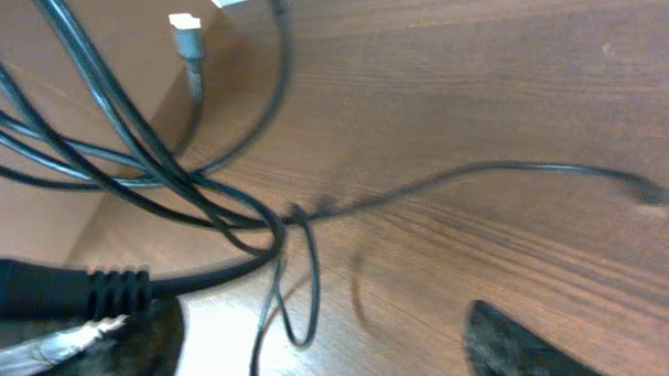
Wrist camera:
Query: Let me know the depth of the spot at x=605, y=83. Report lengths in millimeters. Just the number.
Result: 315
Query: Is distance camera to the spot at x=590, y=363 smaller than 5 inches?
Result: no
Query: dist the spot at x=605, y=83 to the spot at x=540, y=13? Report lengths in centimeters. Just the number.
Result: 11.8
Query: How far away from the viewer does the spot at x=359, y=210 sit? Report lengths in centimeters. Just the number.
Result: 40.6
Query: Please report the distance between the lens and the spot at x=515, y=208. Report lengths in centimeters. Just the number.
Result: 31.2
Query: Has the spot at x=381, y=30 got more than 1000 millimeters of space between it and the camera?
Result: no
